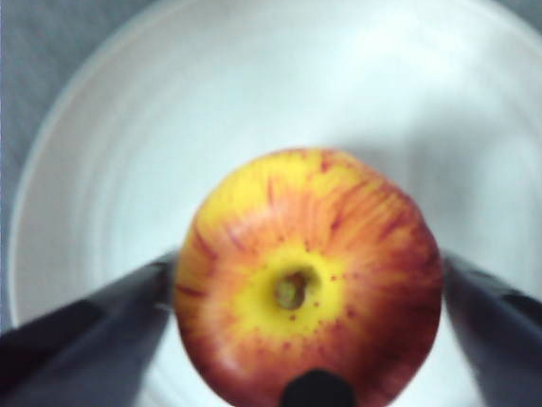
(1) To center the pale plate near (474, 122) on the gripper's axis, what sideways and vertical motion is required in cm? Return JSON. Positive means left and down.
Solution: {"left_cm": -6.1, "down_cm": -3.4}
(2) At what distance from the camera does the apple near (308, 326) appear in cm? Return JSON.
Solution: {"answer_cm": 9.6}
(3) Forward gap along the gripper's pointing direction between gripper tips and the pale plate in cm? Return JSON.
Solution: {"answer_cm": 4.1}
